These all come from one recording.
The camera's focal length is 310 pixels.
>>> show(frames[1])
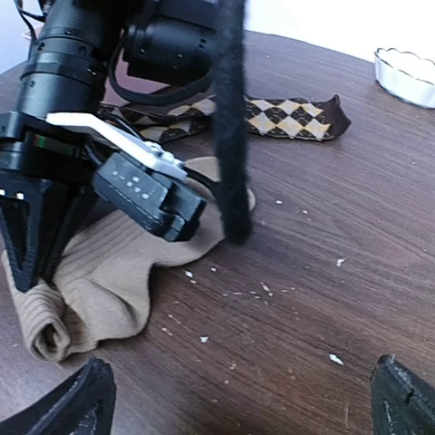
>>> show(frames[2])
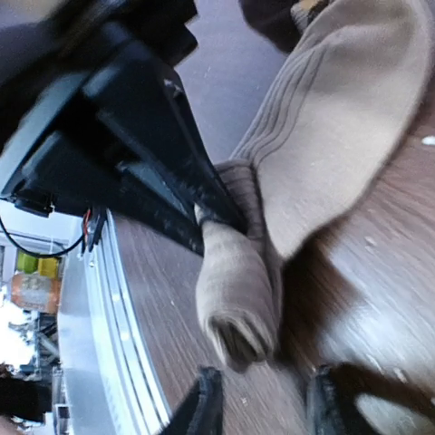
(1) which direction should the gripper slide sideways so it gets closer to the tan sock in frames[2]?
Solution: Right
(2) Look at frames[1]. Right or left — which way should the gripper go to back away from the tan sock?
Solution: Right
